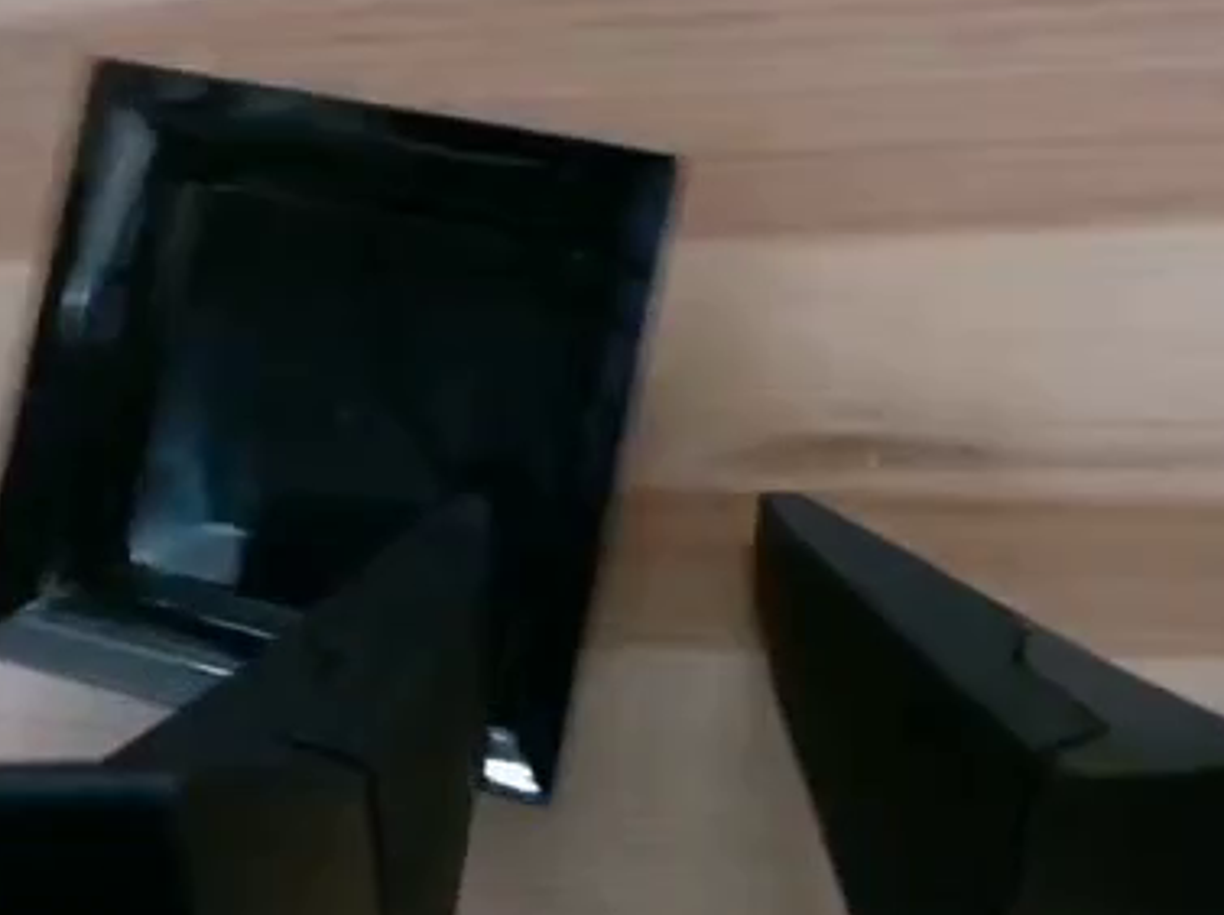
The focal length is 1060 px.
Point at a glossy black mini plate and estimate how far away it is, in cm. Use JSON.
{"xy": [349, 283], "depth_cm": 11.1}
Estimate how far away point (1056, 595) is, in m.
0.109
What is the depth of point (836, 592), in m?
0.083
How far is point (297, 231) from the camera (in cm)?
11.2
